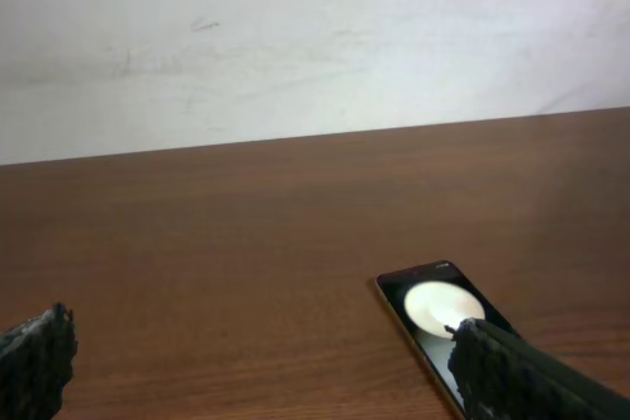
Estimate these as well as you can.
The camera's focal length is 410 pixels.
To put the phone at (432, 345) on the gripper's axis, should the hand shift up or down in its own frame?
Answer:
down
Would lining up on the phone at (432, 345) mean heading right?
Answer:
yes
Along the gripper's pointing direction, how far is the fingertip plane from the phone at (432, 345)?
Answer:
14.0 cm
